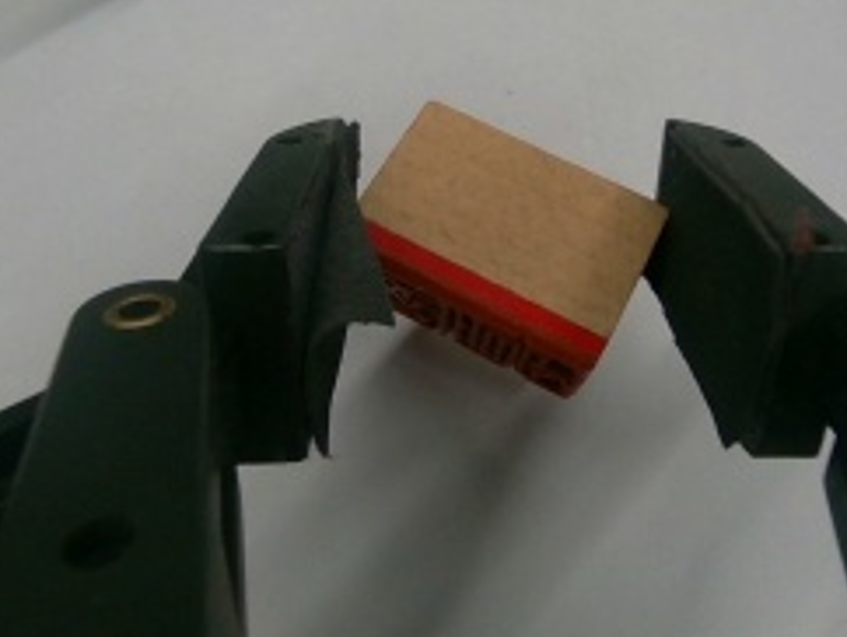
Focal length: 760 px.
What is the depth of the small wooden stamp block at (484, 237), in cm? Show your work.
Real span ≈ 3.6 cm
Edge pixels: (372, 181), (622, 307)
Apparent span = √((622 - 372)² + (307 - 181)²) = 280 px
Depth = focal length × real span / apparent span = 760 × 3.6 / 280 = 9.8 cm
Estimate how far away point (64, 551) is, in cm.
4.9
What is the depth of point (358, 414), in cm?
11.7
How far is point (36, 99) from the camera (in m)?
0.138
